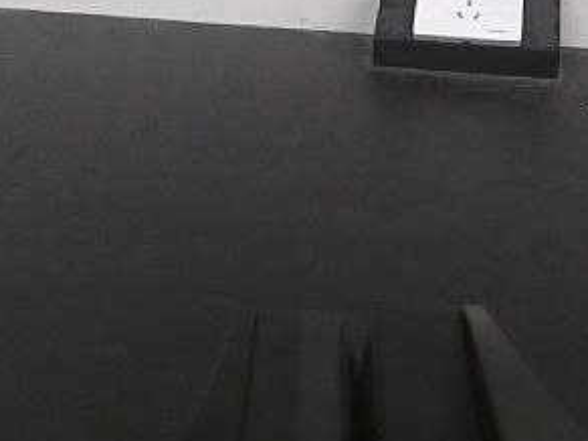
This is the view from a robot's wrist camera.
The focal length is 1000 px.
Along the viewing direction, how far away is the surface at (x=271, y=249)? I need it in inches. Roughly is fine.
21 in.
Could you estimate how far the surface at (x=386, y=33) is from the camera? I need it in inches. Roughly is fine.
31 in.
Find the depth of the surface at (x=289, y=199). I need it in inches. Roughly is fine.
23 in.
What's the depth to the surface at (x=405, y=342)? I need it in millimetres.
108 mm.
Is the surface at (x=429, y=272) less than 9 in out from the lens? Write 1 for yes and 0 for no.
0
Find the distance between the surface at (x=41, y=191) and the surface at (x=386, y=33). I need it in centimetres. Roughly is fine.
32 cm.
